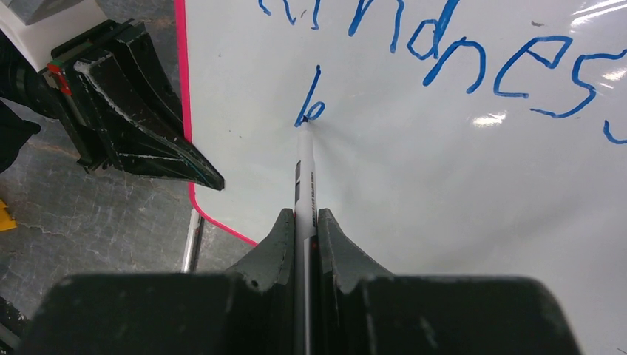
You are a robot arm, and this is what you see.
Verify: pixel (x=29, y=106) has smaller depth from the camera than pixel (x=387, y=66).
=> No.
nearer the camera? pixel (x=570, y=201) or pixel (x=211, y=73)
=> Pixel (x=570, y=201).
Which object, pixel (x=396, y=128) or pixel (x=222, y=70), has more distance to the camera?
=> Pixel (x=222, y=70).
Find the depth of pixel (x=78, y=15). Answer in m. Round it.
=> 0.19 m.
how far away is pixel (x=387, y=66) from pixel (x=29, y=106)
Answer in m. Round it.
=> 0.25 m.
